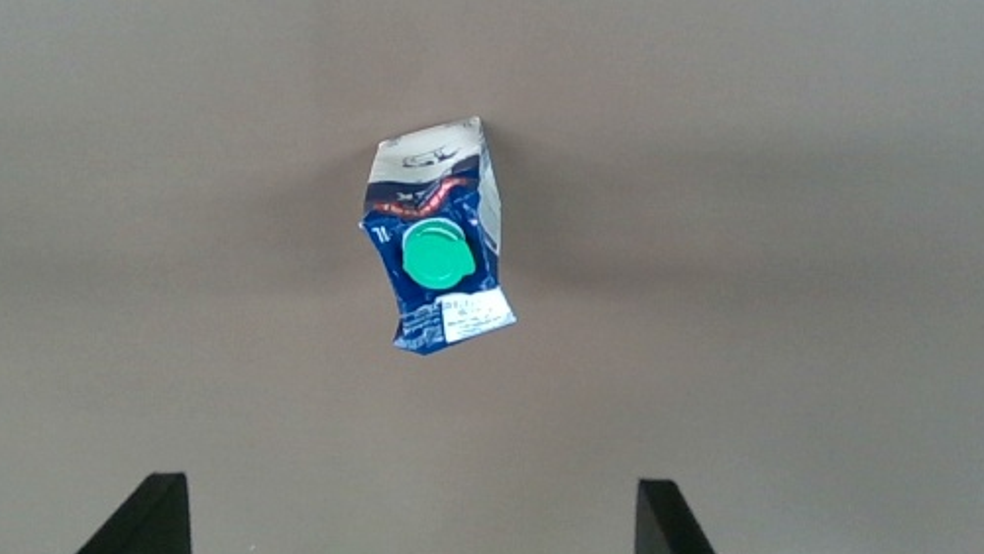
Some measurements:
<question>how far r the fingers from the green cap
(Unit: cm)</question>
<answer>The green cap is 20.4 cm away.</answer>
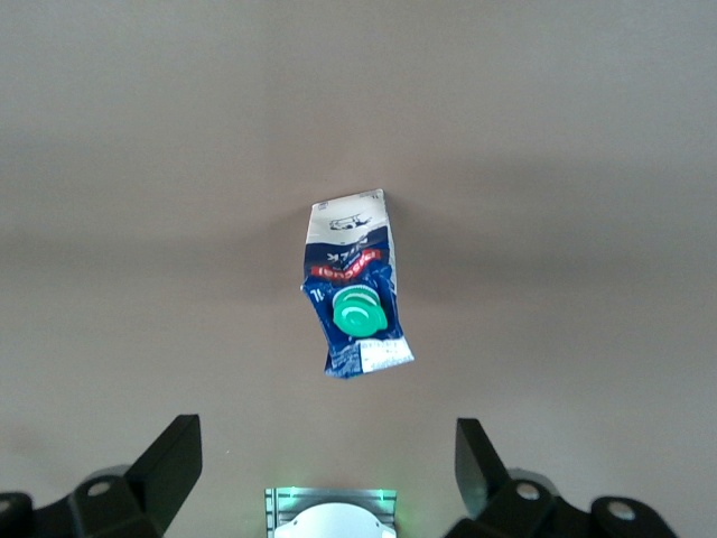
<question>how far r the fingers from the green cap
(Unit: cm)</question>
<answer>The green cap is 11.7 cm away.</answer>
